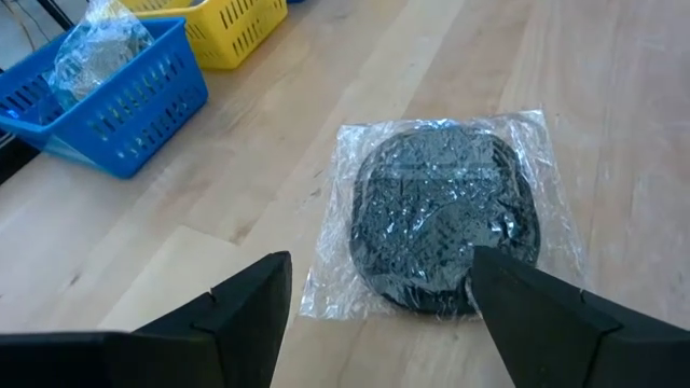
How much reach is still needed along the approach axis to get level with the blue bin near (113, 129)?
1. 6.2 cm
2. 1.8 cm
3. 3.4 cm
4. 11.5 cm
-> 4. 11.5 cm
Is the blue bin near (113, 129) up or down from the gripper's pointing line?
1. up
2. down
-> 1. up
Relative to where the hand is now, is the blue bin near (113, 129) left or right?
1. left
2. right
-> 1. left
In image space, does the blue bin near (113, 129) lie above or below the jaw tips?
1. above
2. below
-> 1. above
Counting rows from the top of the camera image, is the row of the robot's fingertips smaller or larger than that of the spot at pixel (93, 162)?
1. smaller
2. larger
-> 2. larger
